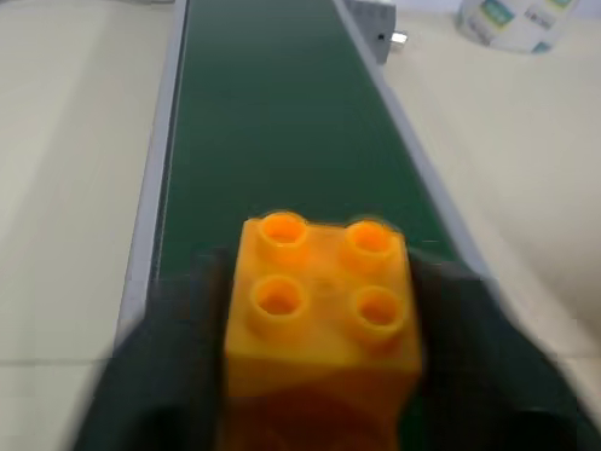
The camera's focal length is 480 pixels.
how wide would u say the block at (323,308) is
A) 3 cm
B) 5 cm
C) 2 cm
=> A) 3 cm
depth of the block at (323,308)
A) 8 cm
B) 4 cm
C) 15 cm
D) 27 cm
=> A) 8 cm
